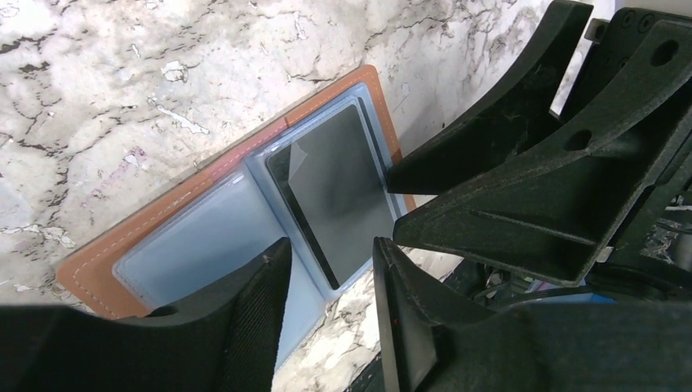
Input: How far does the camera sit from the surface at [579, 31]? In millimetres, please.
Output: 161 mm
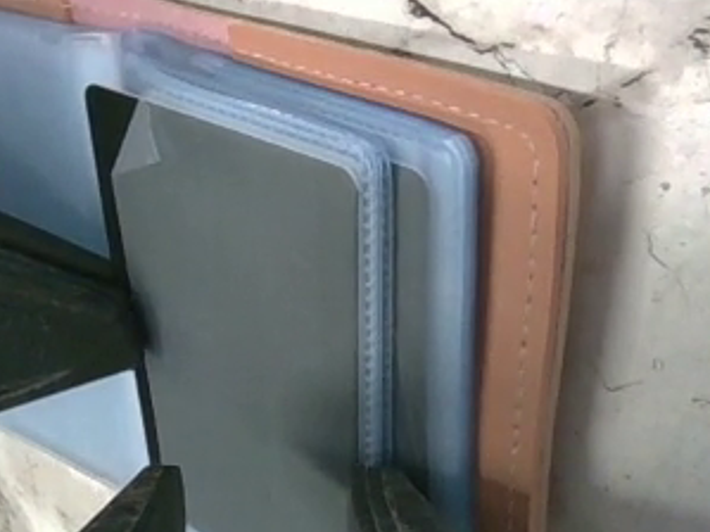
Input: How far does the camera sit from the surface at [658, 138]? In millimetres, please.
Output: 114 mm
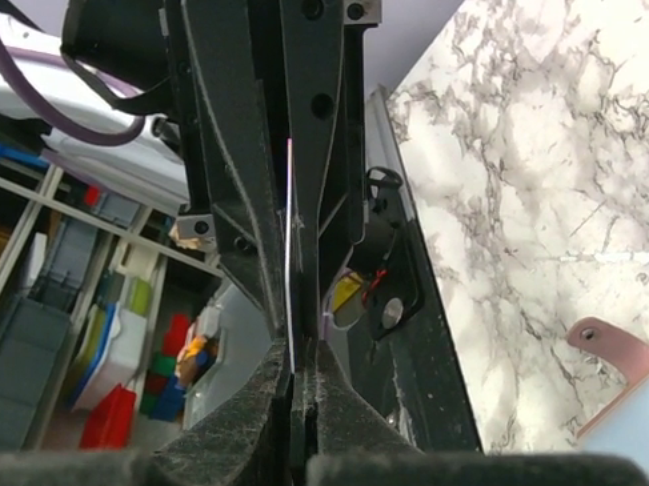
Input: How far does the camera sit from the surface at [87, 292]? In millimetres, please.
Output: 2425 mm
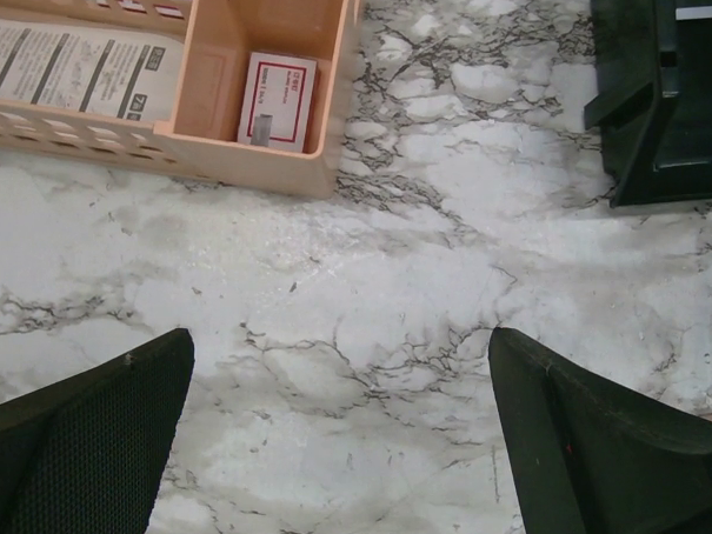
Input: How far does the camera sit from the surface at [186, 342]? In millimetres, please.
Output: 146 mm
